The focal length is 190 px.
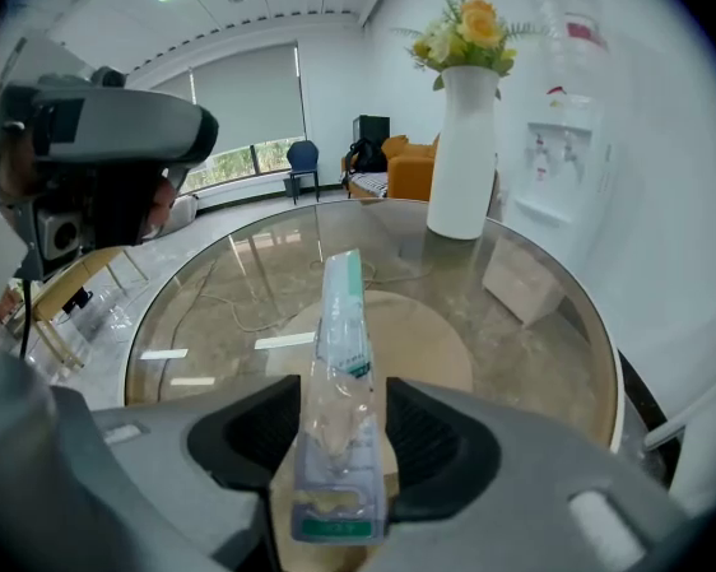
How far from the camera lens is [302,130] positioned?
8.318 feet

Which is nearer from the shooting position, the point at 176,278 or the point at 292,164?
the point at 176,278

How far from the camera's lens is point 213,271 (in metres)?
0.250

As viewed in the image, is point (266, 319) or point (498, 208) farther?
point (498, 208)

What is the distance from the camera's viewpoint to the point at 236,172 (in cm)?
266.1

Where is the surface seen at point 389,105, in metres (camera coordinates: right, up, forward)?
(0.454, 2.384, 1.955)

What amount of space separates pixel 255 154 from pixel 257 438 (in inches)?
149.65

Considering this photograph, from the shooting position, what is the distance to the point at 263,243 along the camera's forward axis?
0.311 metres

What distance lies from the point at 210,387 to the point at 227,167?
3.857 metres

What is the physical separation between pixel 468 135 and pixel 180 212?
3.360 metres

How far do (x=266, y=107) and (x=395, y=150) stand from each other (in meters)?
2.319

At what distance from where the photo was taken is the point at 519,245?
0.274 metres

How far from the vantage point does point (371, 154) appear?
1.646 m

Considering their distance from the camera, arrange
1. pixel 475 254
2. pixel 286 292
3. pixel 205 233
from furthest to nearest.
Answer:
pixel 205 233, pixel 475 254, pixel 286 292

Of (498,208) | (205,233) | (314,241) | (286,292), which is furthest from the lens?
(205,233)

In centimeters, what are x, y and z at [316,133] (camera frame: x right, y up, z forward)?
(-62.9, 244.7, 252.2)

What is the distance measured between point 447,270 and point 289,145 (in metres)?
3.607

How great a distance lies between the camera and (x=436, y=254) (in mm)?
262

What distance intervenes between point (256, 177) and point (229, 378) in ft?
11.771

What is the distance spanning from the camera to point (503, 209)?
975 millimetres

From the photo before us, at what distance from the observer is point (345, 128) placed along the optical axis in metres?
2.545

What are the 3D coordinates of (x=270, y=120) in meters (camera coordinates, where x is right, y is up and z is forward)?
(-1.361, 2.665, 2.298)

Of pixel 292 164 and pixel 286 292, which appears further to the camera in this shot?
pixel 292 164
